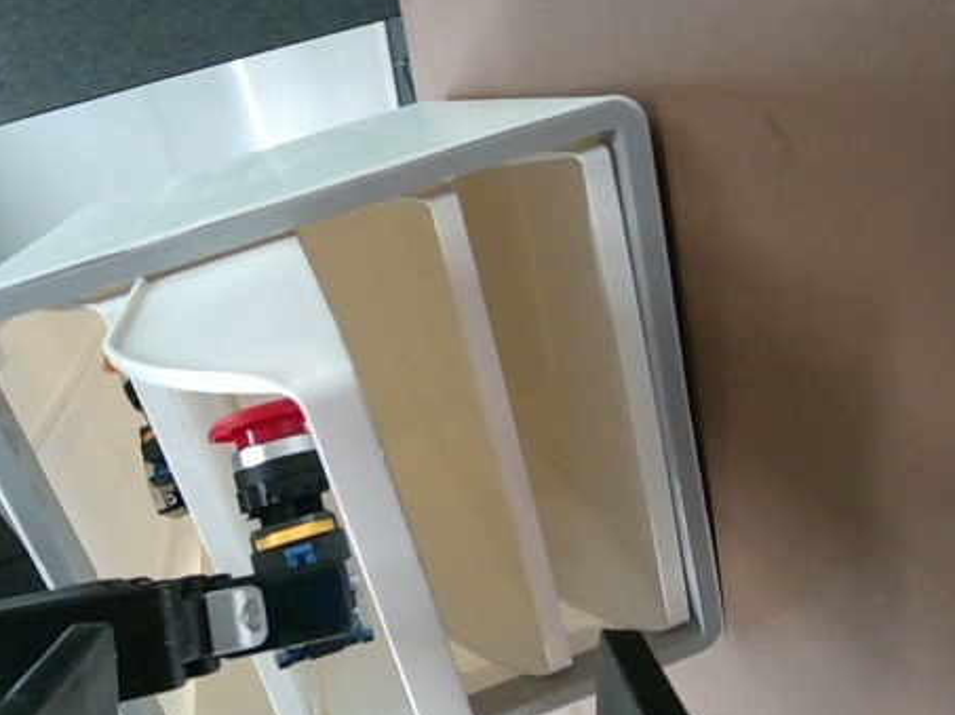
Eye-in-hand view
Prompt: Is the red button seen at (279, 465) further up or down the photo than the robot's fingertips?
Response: up

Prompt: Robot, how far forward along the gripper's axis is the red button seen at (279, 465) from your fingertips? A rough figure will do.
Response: approx. 5 inches

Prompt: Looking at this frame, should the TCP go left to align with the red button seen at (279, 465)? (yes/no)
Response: yes

